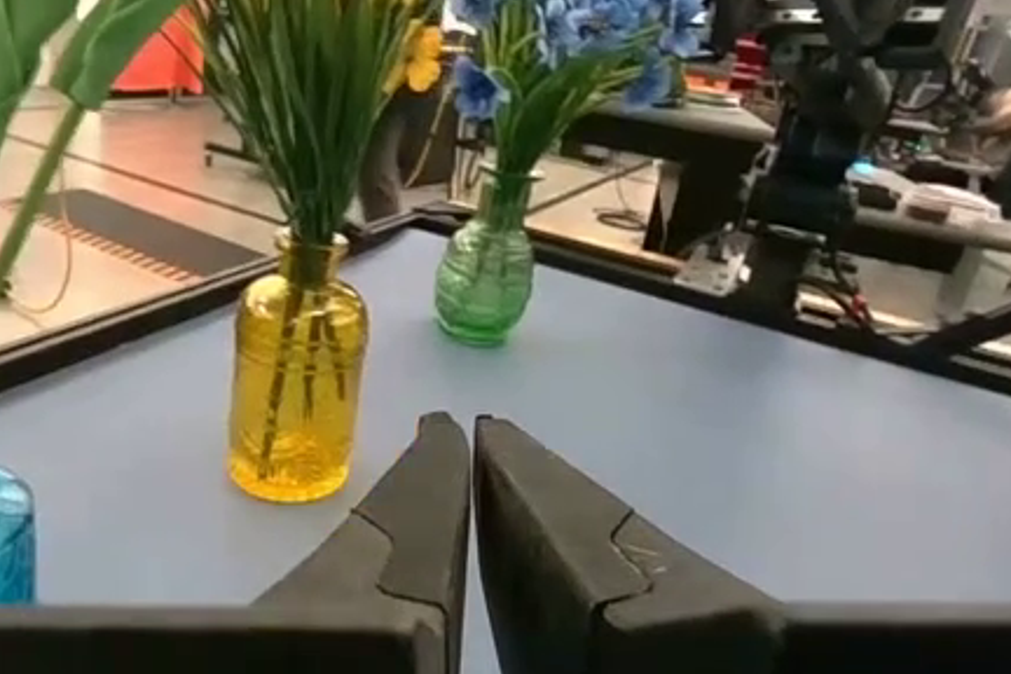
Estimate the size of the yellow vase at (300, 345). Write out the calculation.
Actual size ≈ 12.4 cm
Endpoints: (290, 502), (307, 245)
Apparent size = √((307 - 290)² + (502 - 245)²) = 258 px
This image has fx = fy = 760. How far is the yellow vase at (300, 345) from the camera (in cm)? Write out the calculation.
Distance from the camera = focal length × actual size / apparent size = 760 × 12.4 / 258 = 36.5 cm
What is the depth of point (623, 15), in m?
0.406
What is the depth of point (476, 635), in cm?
30.3
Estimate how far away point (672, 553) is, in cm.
6.6
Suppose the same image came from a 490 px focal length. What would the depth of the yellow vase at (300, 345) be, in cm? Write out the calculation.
Distance from the camera = focal length × actual size / apparent size = 490 × 12.4 / 258 = 23.6 cm
